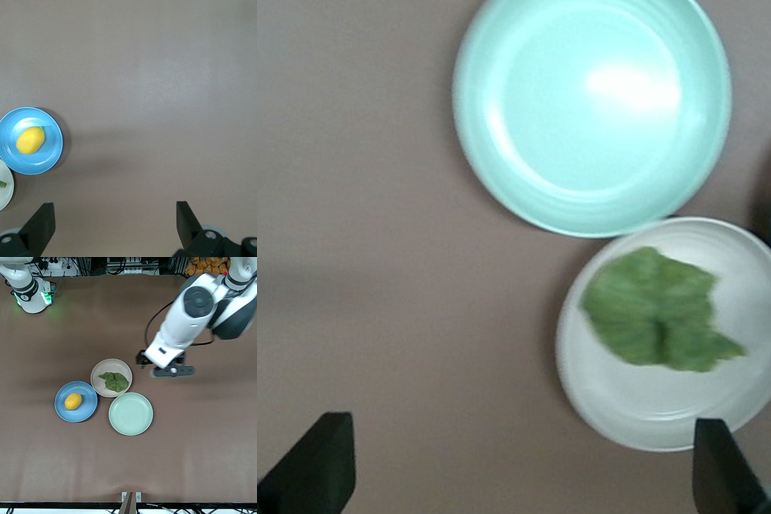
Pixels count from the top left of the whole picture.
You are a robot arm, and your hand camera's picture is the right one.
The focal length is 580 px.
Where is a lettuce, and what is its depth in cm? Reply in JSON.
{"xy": [656, 308], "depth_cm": 44.9}
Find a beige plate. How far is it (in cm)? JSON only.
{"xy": [759, 386], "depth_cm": 48.9}
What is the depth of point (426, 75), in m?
0.412
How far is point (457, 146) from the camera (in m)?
0.426
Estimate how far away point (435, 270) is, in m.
0.440
